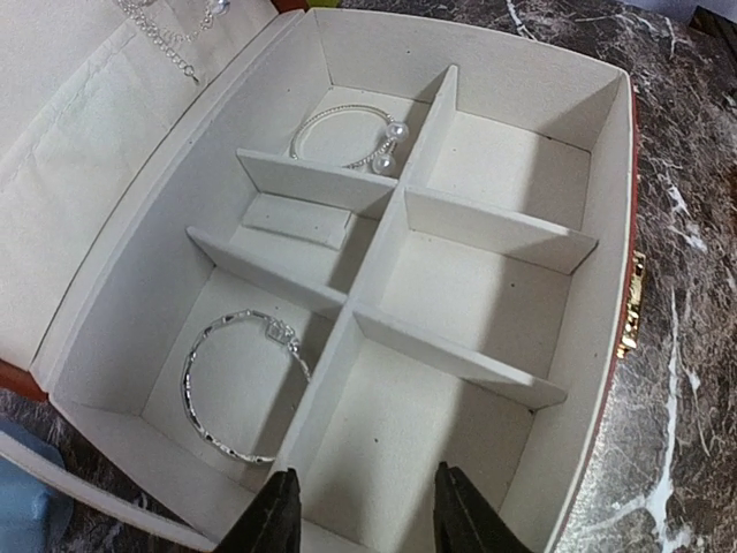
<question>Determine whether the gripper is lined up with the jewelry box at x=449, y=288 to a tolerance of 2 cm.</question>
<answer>No.</answer>
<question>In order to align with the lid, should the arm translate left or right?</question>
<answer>Left.</answer>
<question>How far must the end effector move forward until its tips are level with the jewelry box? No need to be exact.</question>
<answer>9 cm.</answer>
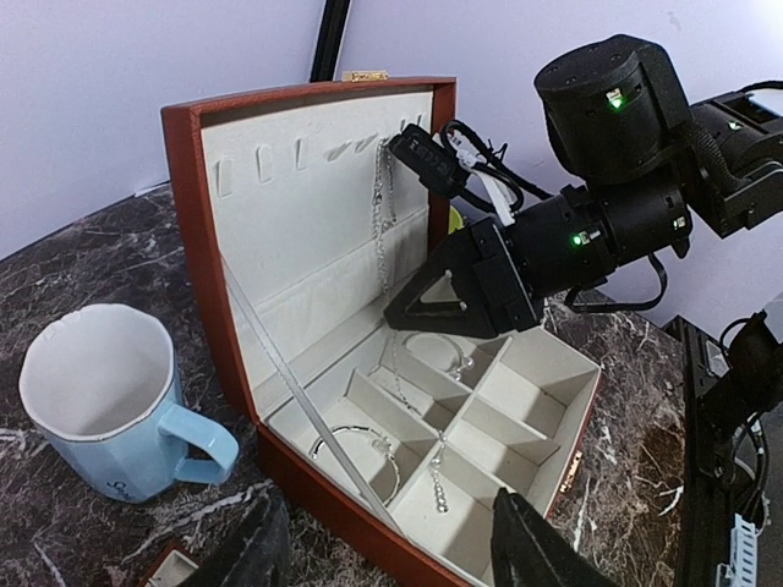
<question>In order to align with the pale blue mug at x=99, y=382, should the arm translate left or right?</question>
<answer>Left.</answer>
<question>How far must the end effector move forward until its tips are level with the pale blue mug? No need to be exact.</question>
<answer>11 cm.</answer>
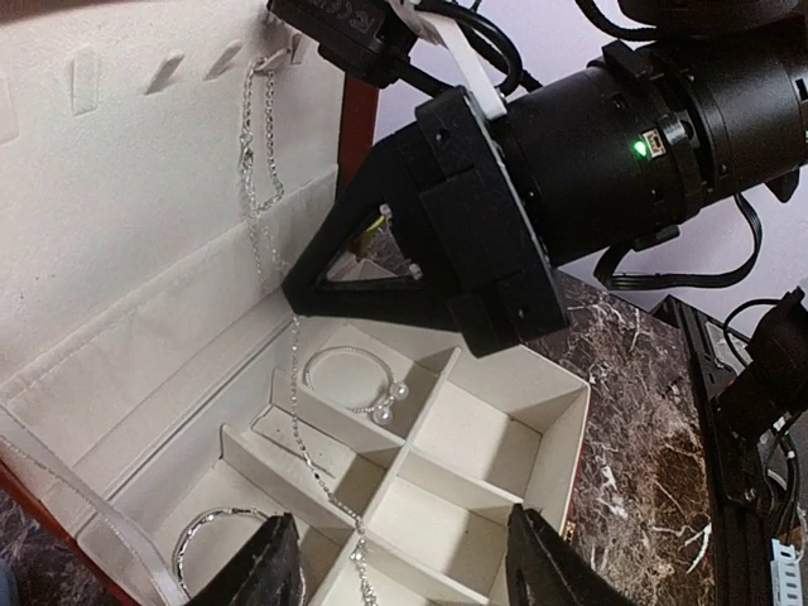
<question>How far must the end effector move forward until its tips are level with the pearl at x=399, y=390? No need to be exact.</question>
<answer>17 cm.</answer>
